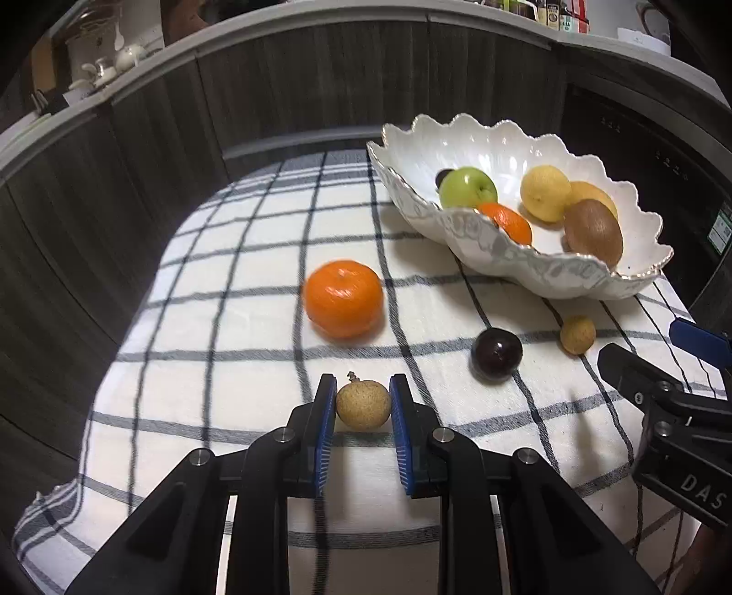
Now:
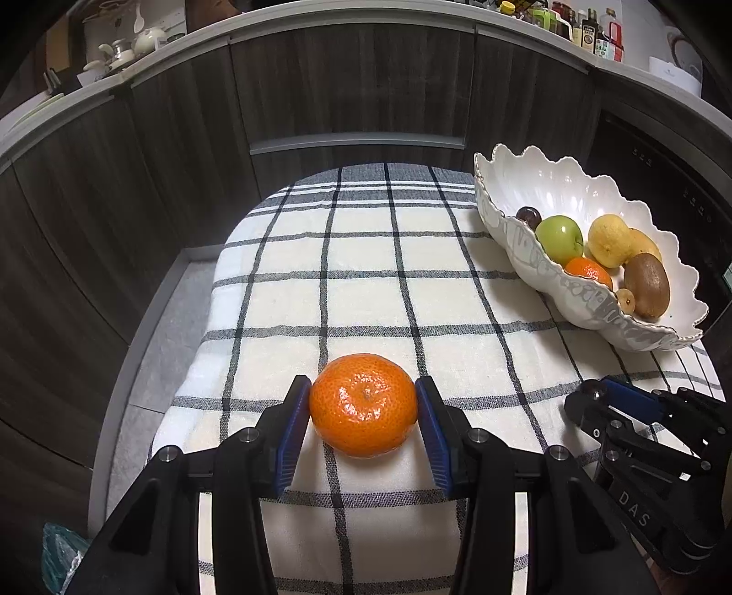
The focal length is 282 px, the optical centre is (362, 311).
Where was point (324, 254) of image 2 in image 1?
[244, 234]
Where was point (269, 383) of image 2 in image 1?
[178, 338]
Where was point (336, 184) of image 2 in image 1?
[275, 175]
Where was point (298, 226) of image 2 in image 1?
[232, 214]
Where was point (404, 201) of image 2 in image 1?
[330, 182]
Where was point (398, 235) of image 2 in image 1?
[313, 212]
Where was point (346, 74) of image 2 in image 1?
[304, 76]
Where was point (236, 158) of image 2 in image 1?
[211, 164]
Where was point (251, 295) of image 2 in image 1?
[182, 273]
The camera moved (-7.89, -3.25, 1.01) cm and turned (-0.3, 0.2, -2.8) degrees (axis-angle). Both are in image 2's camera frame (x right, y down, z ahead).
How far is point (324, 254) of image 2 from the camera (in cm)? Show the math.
Same point in image 1: (244, 234)
Lens distortion: too large to triangulate
Estimated depth: about 23.8 cm
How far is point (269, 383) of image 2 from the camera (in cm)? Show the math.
Same point in image 1: (178, 338)
Lens distortion: too large to triangulate
Estimated depth: about 16.3 cm
